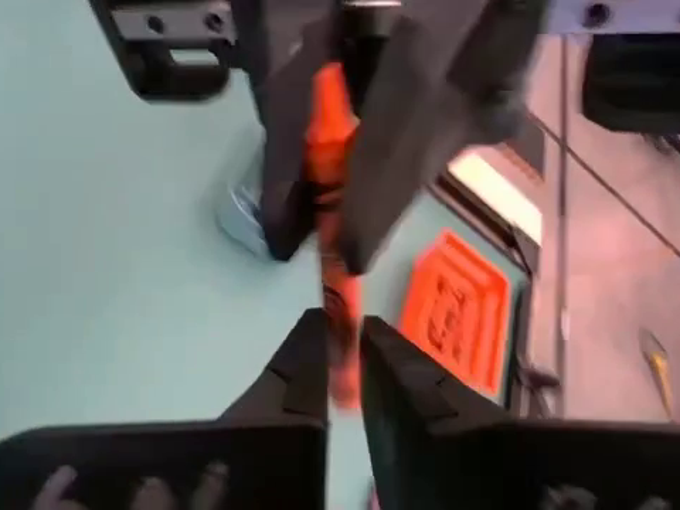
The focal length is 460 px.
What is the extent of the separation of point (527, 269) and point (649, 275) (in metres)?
2.778

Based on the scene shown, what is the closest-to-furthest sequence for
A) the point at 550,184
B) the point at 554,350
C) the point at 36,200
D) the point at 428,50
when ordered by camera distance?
the point at 428,50, the point at 36,200, the point at 554,350, the point at 550,184

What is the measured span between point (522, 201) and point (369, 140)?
0.719m

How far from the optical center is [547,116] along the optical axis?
9.655 ft

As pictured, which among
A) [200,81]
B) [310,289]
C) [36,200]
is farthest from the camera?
[310,289]

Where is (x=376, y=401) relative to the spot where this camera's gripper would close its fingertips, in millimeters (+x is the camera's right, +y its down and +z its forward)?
(5, 9, -22)

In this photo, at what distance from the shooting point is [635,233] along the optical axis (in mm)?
3041

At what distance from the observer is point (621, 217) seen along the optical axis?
300.3 cm

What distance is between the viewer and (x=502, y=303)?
21.65 inches

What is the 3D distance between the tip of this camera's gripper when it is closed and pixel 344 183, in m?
0.037

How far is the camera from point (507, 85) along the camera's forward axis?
126 millimetres

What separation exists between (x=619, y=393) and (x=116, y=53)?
2.611m

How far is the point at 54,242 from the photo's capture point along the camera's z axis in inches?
13.46

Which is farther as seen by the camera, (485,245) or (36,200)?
(485,245)

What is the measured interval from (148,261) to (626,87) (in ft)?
1.154

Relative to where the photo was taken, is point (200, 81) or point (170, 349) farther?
point (170, 349)

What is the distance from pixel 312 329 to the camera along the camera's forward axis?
0.092m

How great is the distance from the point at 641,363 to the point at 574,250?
2.188 ft

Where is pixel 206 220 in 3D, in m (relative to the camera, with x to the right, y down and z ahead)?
(-0.129, -0.033, 0.429)

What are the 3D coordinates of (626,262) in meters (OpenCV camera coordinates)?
(1.687, 0.047, 2.824)

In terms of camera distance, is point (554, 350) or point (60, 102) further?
point (554, 350)

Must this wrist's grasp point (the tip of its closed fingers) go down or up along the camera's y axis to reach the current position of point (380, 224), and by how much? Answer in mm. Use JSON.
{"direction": "up", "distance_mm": 25}

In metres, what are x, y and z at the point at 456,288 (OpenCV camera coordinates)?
(0.133, 0.039, 0.539)

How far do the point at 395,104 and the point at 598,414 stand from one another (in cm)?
239.6

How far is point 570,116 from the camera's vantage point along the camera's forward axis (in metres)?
3.128

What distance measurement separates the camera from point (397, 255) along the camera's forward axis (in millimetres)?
557

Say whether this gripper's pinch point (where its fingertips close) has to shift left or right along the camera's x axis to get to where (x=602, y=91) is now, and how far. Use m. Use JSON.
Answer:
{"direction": "right", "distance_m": 0.077}
